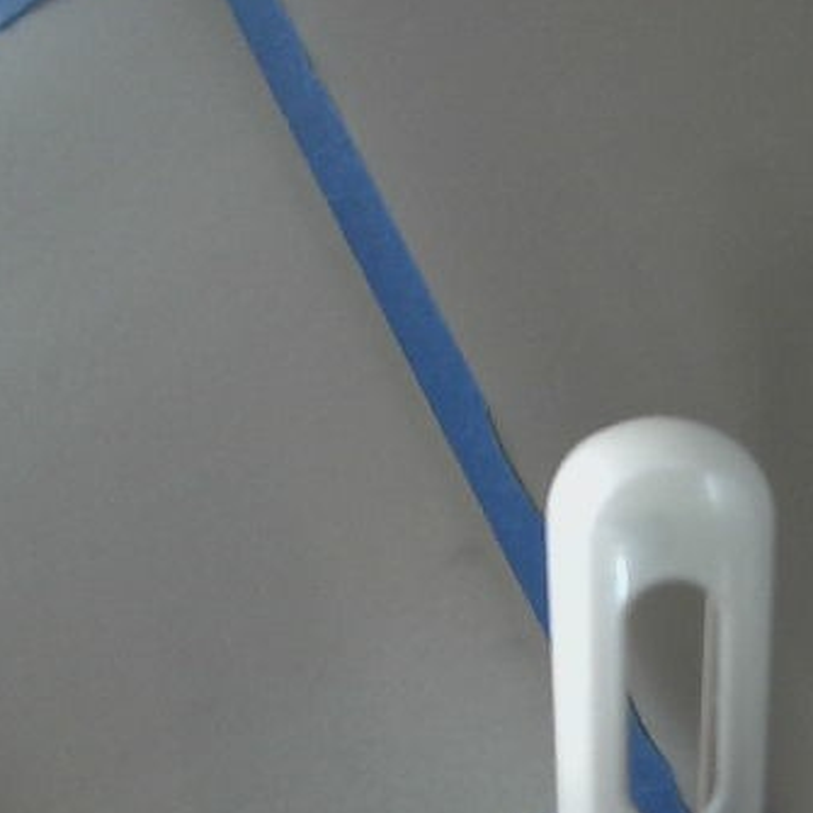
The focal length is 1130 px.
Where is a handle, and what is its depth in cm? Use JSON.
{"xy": [661, 501], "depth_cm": 13.2}
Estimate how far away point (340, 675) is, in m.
0.219
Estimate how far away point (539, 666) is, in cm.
21.2
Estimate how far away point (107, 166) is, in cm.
23.0
